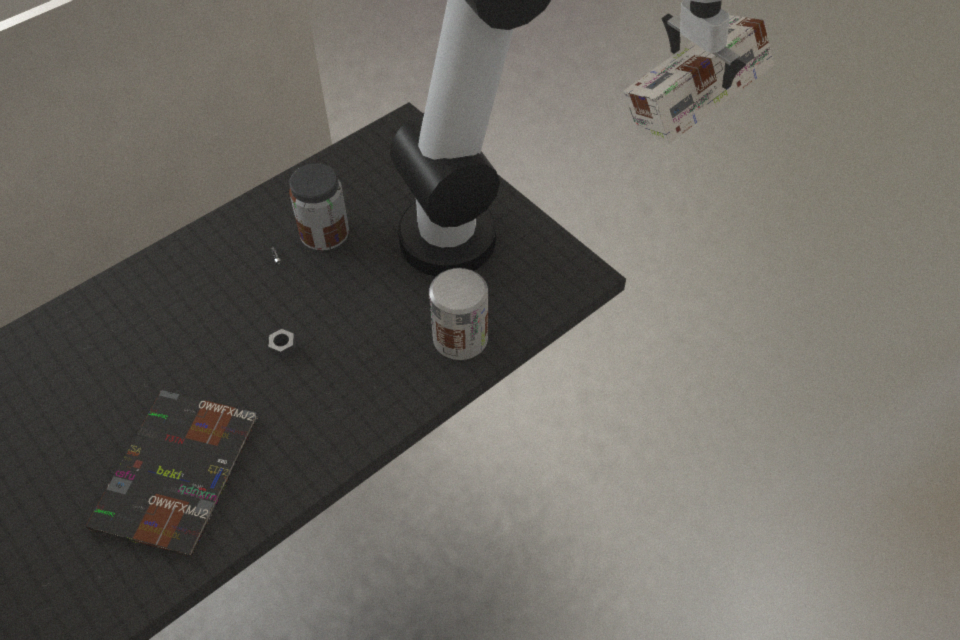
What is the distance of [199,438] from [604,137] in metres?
1.667

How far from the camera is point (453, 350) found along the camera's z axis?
1.207 meters

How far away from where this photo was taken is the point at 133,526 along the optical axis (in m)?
1.080

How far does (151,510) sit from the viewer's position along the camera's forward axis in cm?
109.2

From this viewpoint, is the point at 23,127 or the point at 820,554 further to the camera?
the point at 820,554

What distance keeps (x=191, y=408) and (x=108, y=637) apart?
289 mm

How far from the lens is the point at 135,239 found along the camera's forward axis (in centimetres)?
174.2

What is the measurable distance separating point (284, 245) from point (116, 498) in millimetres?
433

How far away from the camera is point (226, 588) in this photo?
1.779 metres

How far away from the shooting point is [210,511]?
1097 mm

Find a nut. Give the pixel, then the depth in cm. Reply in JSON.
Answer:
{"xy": [279, 338], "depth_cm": 124.2}

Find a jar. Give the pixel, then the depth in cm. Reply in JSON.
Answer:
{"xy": [319, 206], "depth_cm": 126.6}

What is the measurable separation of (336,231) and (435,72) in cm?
30.8

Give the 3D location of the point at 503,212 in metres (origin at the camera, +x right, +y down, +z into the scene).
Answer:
(0.035, -0.161, 1.387)

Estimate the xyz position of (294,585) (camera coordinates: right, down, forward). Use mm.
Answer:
(-358, 512, 1782)

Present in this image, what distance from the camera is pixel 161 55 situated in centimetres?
153.1

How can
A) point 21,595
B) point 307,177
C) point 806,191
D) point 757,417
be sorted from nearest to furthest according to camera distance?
point 21,595 < point 307,177 < point 757,417 < point 806,191

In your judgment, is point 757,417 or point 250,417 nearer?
point 250,417

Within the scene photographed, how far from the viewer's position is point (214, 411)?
1172mm
